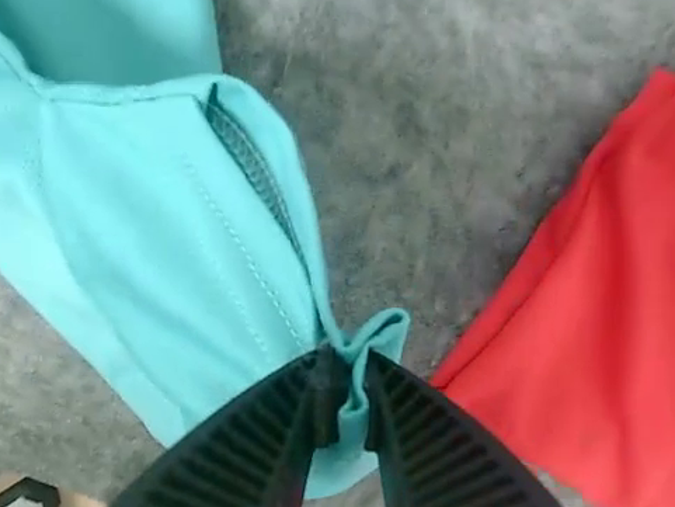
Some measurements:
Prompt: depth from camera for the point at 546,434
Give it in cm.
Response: Its depth is about 25.1 cm.

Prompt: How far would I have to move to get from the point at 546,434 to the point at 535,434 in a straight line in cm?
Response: It comes to 0.4 cm.

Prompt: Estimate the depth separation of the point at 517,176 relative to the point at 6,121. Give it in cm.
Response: Roughly 3.8 cm.

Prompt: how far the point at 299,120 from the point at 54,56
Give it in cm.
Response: About 8.2 cm.

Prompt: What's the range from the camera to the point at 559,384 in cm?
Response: Depth: 23.9 cm.

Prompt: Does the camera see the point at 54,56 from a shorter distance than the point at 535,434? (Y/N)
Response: Y

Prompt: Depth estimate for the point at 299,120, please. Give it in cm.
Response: Its depth is about 23.4 cm.

